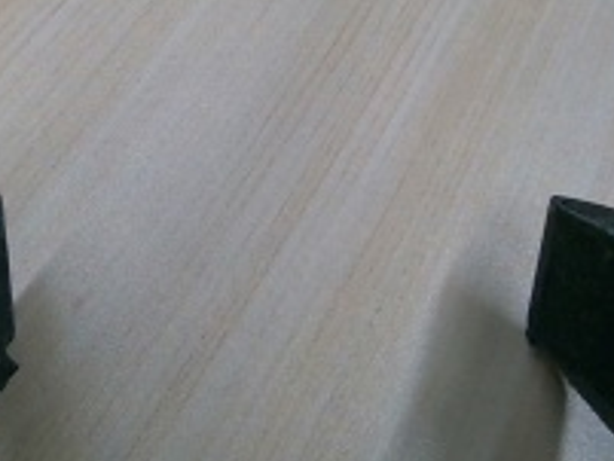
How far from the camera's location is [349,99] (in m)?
0.127

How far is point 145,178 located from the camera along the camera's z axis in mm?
114

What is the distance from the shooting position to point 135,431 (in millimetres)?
97

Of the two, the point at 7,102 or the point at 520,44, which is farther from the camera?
the point at 520,44

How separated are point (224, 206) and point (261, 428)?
3.7 centimetres

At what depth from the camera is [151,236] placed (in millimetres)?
110

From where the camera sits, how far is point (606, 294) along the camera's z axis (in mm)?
84

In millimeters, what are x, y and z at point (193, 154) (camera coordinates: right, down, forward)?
(-21, -14, 117)

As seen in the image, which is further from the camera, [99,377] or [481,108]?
[481,108]

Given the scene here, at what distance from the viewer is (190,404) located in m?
0.100

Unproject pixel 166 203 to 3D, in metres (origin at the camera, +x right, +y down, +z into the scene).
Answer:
(-0.025, -0.005, 0.113)

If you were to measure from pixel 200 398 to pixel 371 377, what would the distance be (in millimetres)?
26

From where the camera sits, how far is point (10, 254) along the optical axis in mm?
105

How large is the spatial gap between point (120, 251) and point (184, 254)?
0.011 metres

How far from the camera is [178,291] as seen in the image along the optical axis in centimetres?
10.7

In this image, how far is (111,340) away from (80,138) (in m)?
0.038

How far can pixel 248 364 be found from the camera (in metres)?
0.104

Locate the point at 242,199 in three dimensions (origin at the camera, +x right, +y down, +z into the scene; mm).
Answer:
(-11, -5, 115)

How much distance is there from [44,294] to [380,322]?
0.054 meters

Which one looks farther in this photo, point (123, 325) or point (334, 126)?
point (334, 126)
